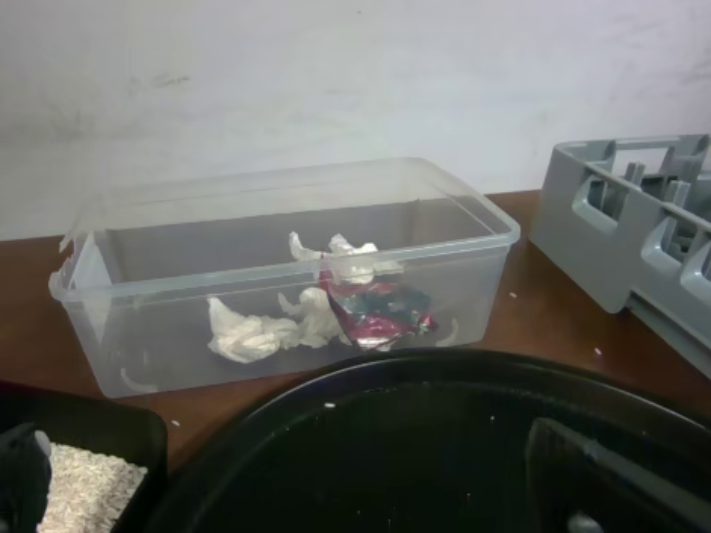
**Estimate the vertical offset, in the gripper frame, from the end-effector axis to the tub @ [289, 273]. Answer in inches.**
down by 2.5

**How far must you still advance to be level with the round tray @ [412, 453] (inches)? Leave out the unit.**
5.8

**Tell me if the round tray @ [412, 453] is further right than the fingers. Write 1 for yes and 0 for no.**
1

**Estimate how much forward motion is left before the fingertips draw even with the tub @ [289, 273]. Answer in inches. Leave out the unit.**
8.1

